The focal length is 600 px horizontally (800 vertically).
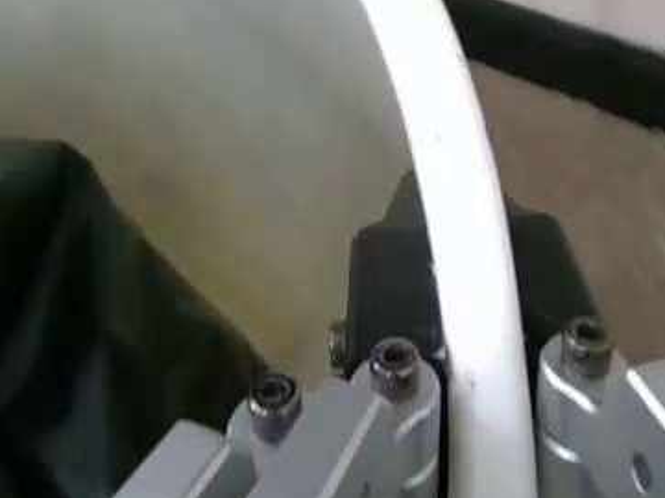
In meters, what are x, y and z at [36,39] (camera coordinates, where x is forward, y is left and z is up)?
(0.196, 0.095, 0.051)

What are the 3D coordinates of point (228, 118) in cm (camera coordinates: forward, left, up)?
(20.1, 3.4, 3.3)

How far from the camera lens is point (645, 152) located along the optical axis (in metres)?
0.367

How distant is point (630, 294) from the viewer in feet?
1.145

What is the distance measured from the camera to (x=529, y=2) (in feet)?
1.216

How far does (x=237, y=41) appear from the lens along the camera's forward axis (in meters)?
0.175

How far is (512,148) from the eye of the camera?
15.81 inches

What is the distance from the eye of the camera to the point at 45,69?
8.00 inches

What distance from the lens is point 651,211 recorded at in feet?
1.171

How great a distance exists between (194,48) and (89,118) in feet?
0.171

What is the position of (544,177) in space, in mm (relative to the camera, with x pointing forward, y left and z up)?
(388, -141, 35)

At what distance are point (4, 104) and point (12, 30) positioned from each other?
24mm

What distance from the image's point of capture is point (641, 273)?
0.350m

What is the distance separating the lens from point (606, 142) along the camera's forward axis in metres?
0.377
